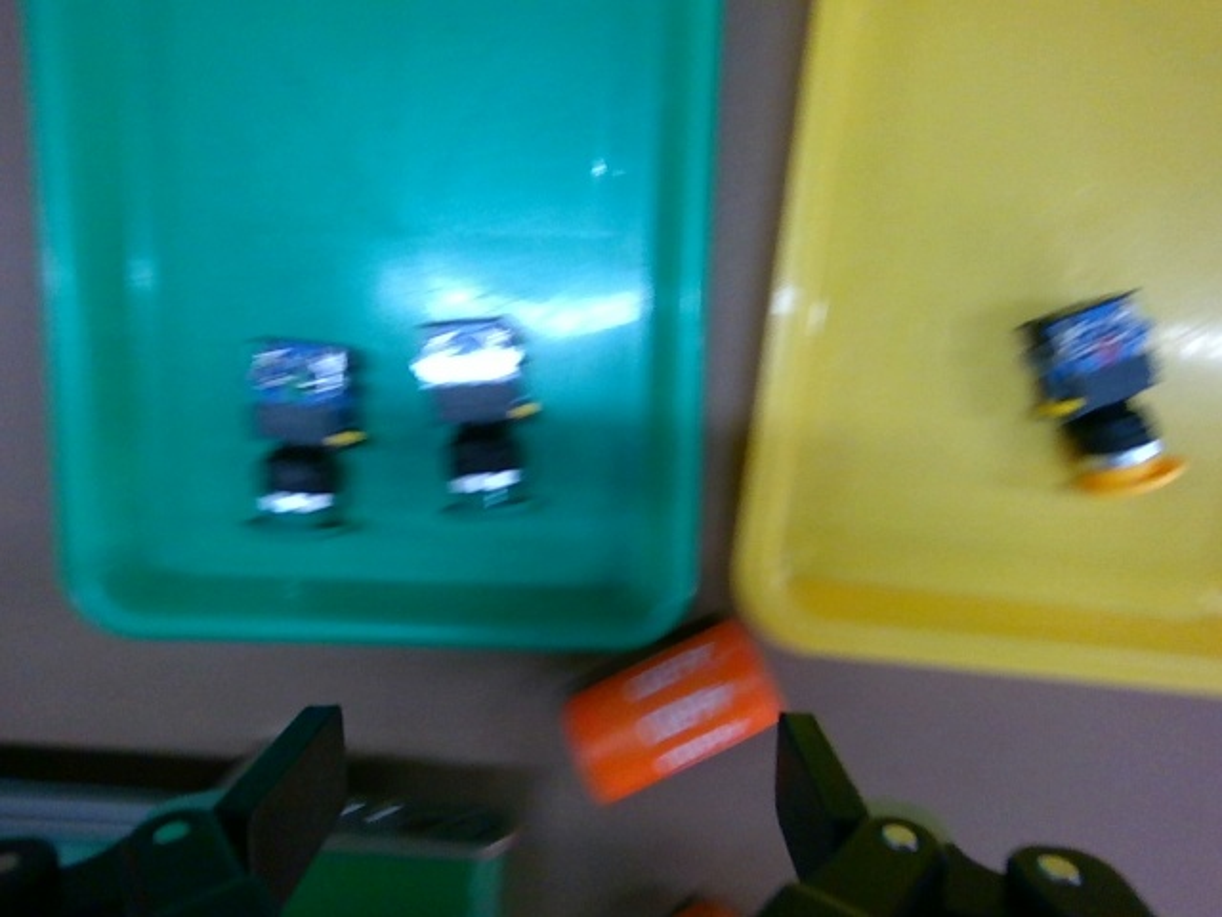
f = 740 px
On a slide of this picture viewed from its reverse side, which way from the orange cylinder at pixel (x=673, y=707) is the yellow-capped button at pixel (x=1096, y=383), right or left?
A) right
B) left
B) left
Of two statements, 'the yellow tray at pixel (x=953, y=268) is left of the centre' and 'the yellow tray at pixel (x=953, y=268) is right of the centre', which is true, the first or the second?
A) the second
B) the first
A) the second
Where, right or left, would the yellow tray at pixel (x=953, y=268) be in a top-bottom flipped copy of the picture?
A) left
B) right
B) right
